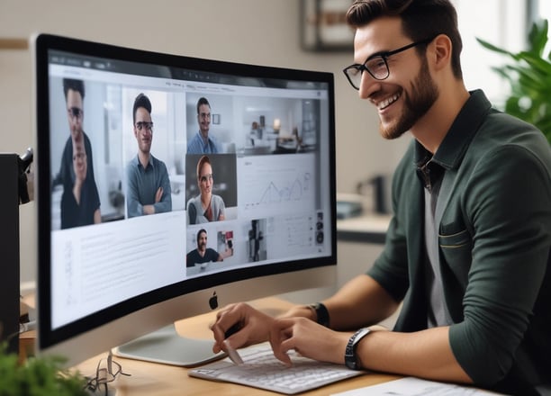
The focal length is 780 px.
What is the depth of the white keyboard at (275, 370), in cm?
125.2
